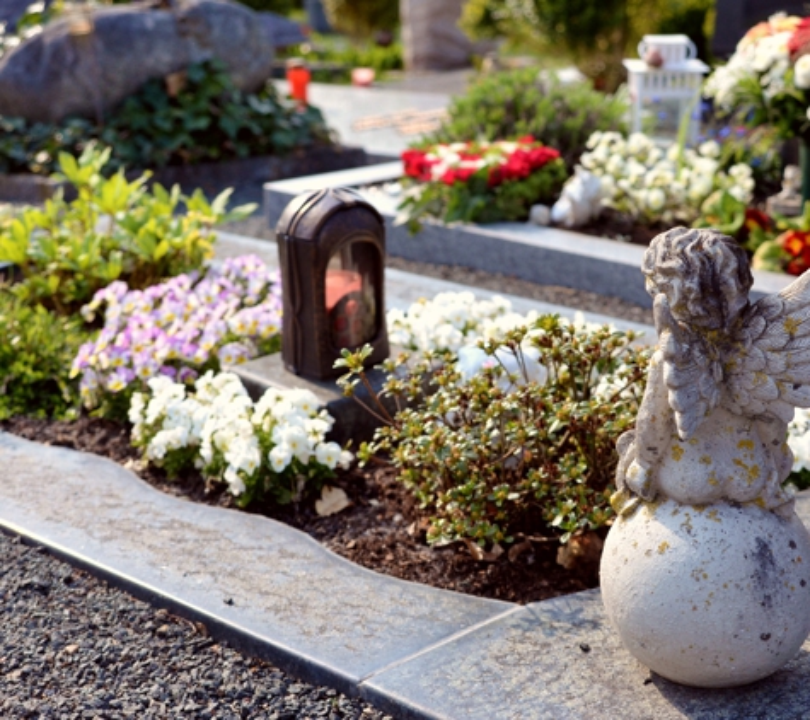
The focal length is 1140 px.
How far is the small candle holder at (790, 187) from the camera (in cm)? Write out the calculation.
Endpoints: (789, 164), (789, 216)
Real size ≈ 30.5 cm
Apparent size = 216 - 164 = 52 px
Distance from the camera = focal length · real size / apparent size = 1140 · 30.5 / 52 = 668.7 cm
